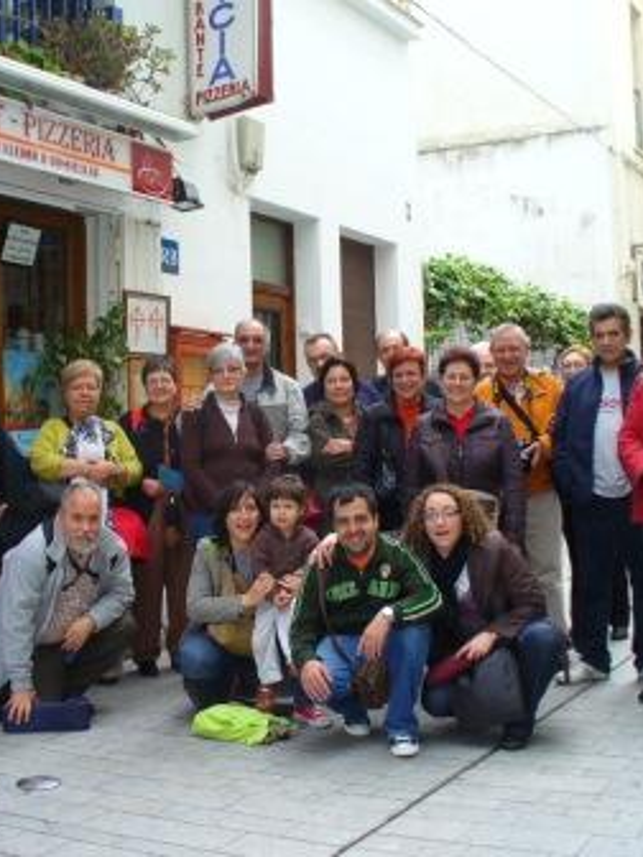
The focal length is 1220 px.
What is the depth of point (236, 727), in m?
4.700
